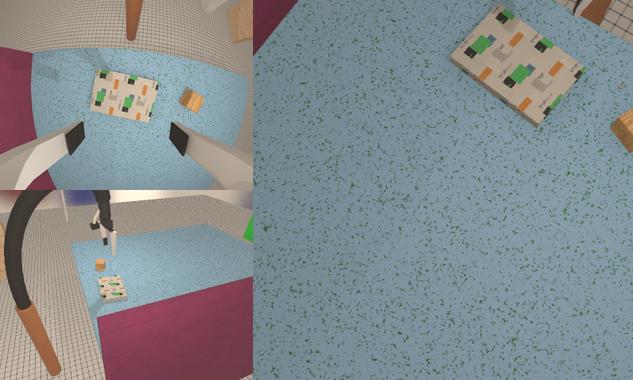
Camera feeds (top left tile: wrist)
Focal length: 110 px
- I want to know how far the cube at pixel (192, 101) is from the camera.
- Roughly 12.8 inches from the viewpoint.
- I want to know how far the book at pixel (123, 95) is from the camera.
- Roughly 14.2 inches from the viewpoint.
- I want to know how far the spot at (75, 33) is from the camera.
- Roughly 38.2 inches from the viewpoint.
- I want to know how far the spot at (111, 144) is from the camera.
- Roughly 16.3 inches from the viewpoint.
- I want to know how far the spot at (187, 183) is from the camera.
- Roughly 18.2 inches from the viewpoint.
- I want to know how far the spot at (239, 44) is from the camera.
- Roughly 36.7 inches from the viewpoint.
